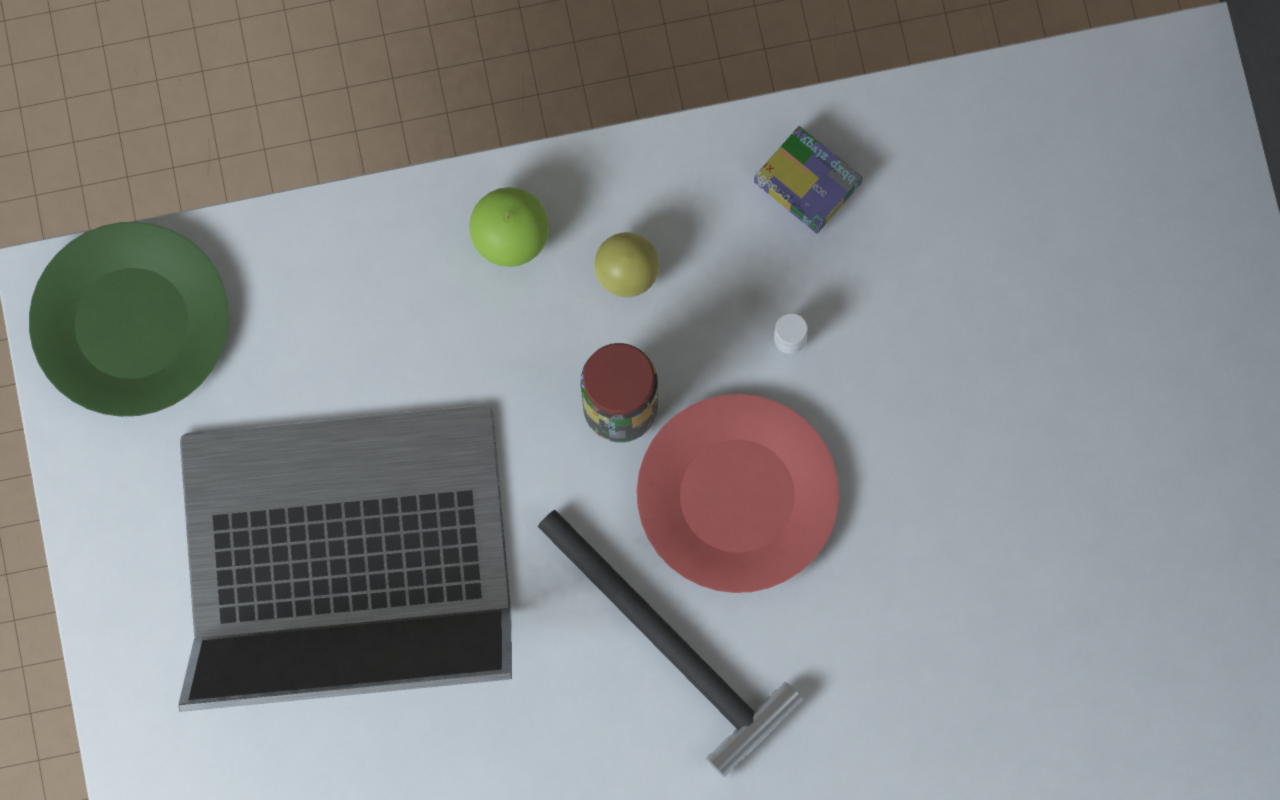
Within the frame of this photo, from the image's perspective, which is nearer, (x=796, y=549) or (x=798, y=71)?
(x=796, y=549)

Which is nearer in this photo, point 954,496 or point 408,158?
point 954,496

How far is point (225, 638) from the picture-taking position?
3752mm

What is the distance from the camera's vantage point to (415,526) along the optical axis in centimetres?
378.3

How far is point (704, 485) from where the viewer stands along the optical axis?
379.9 centimetres

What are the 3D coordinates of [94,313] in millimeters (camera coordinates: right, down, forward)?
(-558, -88, 3841)

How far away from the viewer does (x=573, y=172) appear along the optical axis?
12.706 ft

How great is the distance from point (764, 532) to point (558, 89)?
1.00 metres

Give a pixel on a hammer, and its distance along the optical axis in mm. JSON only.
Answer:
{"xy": [678, 651], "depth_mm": 3742}

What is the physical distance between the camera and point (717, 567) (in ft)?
12.38

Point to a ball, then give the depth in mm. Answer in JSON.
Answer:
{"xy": [626, 264], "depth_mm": 3784}

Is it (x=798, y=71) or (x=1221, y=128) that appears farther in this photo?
(x=798, y=71)

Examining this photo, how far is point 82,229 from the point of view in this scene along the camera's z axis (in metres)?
4.58

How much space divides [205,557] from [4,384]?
0.85 m

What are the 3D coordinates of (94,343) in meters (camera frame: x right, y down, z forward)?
(-0.557, -0.058, 3.835)

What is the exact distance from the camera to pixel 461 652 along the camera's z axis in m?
3.65

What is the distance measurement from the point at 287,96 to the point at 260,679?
118.6 cm

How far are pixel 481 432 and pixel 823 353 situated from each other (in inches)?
14.08

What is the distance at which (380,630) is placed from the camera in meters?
3.73
